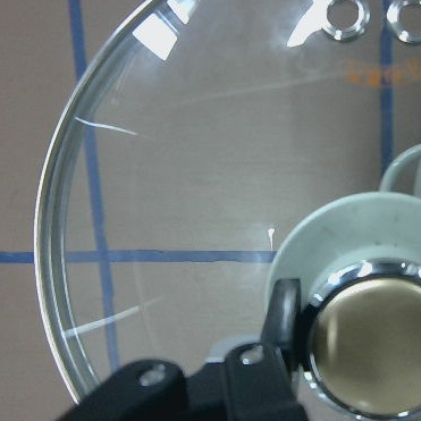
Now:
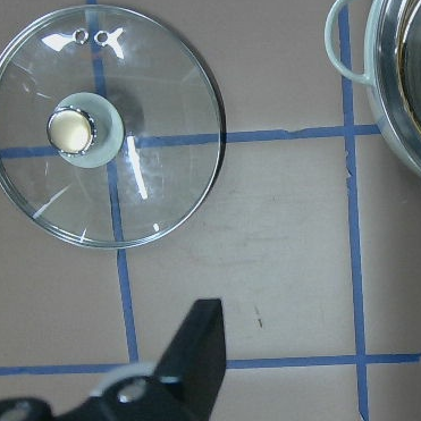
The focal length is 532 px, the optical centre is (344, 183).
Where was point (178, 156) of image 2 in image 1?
[182, 273]
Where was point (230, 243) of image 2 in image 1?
hidden
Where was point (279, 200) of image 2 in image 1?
hidden
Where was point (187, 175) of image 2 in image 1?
[192, 295]
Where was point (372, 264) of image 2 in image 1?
hidden
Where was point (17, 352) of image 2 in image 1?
out of view
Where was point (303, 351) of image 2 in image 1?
out of view
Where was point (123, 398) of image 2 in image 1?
on the gripper
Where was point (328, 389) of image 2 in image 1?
out of view
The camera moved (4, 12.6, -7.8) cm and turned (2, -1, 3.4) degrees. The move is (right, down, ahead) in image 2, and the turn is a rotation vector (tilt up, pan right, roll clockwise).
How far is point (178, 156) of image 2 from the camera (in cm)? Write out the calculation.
In image 1: (182, 273)
Lens distortion: small
Without the rotation = (182, 273) rotated by (-2, 1, -3.4) degrees = (197, 301)
Shift in y = 301 - 156 = 145 px
Pixels from centre = 301 - 183 = 118 px
Depth = (focal length * move down - pixels from centre * move ahead) / shift = (532 * 12.6 - 118 * (-7.8)) / 145 = (6703.2 - (-920.4)) / 145 = 7623.6 / 145 = 52.6 cm
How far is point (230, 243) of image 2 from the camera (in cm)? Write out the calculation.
In image 1: hidden, so can't triangulate
Depth: about 53.6 cm
